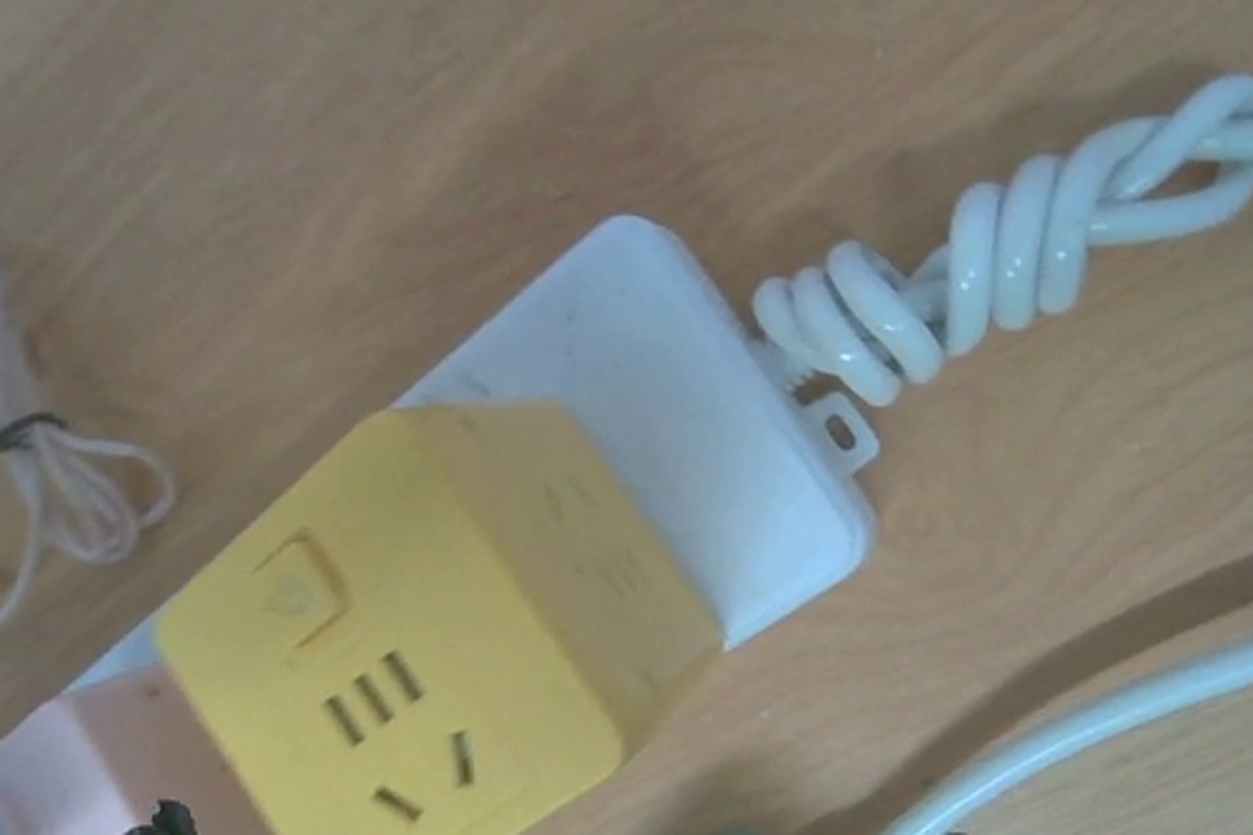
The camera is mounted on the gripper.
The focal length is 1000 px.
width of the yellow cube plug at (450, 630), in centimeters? ~5.7 cm.
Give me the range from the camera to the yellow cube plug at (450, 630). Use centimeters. ~13.6 cm.
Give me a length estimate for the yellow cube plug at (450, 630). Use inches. ~3.1 in.
